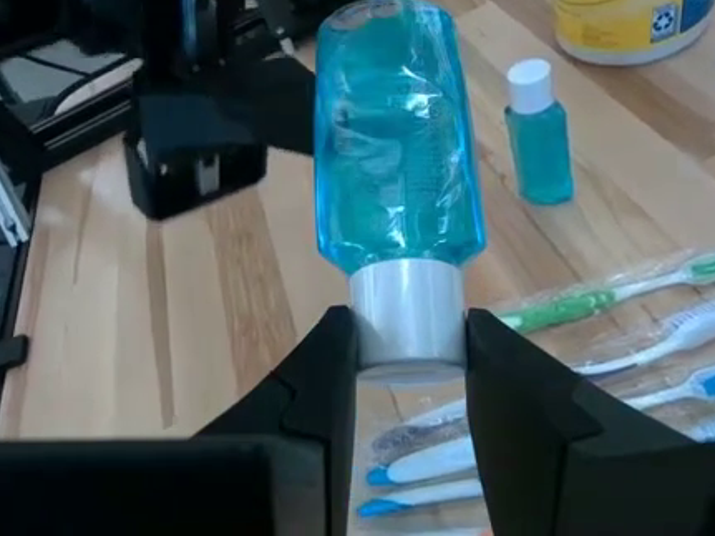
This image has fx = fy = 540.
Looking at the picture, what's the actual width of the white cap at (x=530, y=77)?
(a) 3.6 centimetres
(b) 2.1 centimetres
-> b
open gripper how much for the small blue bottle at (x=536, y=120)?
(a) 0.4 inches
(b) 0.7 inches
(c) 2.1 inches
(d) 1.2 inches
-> d
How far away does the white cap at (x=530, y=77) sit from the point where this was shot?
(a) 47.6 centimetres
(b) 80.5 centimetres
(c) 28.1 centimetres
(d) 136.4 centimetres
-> c
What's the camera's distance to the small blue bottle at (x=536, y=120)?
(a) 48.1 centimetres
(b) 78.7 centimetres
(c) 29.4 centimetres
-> c
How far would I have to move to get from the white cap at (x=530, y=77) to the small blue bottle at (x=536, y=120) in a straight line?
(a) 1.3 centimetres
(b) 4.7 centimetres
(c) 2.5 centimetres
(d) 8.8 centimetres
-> c
